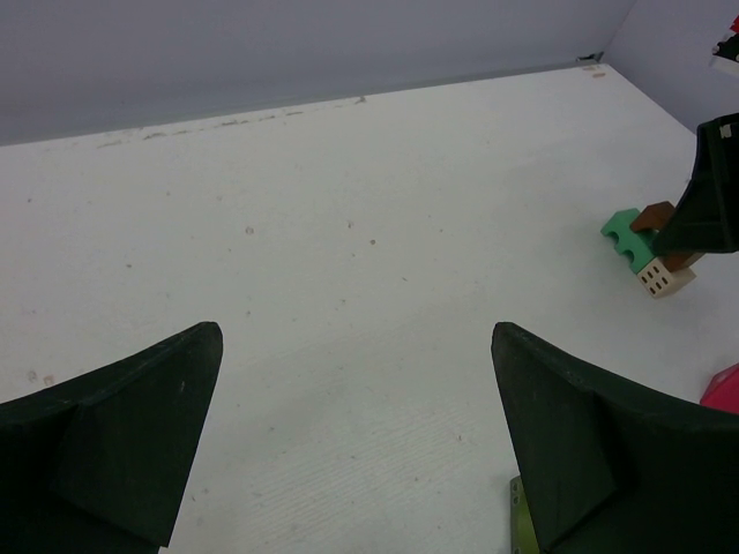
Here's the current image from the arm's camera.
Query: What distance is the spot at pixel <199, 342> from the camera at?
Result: Approx. 13.1cm
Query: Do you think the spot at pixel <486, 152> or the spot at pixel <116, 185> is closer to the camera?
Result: The spot at pixel <116, 185>
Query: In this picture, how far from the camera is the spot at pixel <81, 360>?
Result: Approx. 30.3cm
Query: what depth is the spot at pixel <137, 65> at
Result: Approx. 44.5cm
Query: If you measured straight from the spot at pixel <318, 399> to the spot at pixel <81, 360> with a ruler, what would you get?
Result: Approx. 16.3cm
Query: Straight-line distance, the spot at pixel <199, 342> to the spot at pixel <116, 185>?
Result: Approx. 33.5cm
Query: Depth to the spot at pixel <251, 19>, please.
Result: Approx. 46.2cm
